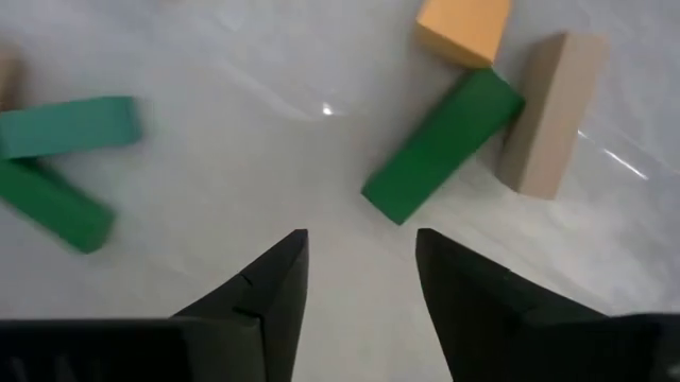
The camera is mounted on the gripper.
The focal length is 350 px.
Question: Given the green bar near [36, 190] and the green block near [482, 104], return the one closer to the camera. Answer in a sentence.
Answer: Weighing the green bar near [36, 190] against the green block near [482, 104] for camera distance, the nearer is the green block.

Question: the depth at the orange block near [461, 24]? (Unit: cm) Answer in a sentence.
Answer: The distance between the lens and the orange block near [461, 24] is 11.8cm.

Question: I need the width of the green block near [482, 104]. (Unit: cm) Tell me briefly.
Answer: The width of the green block near [482, 104] is 2.4cm.

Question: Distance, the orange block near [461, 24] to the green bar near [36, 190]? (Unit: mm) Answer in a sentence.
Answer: Measured point to point, the orange block near [461, 24] and the green bar near [36, 190] are 221mm apart.

